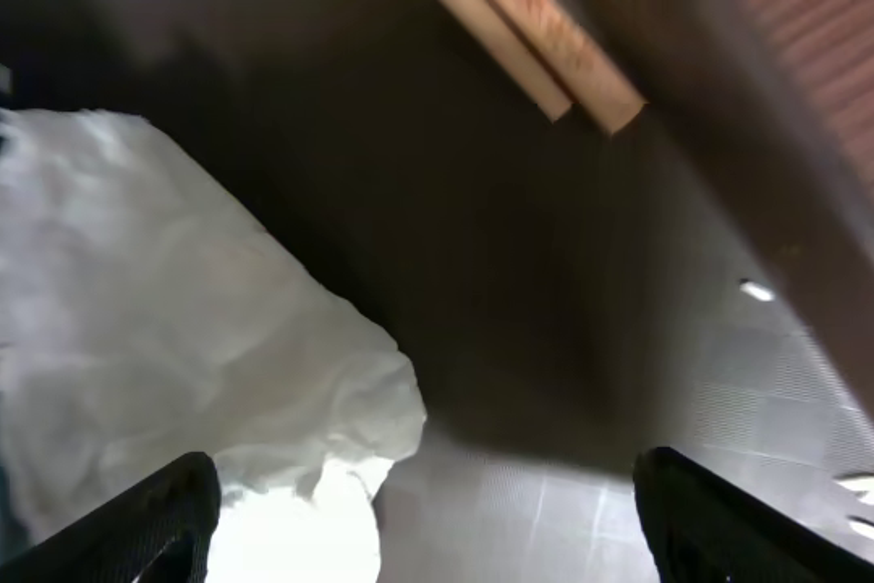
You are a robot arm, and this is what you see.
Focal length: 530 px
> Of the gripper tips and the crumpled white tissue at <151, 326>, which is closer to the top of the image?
The crumpled white tissue at <151, 326>
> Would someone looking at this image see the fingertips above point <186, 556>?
Yes
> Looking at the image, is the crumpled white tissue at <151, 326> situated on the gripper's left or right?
Left
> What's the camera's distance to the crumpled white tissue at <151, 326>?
85 millimeters
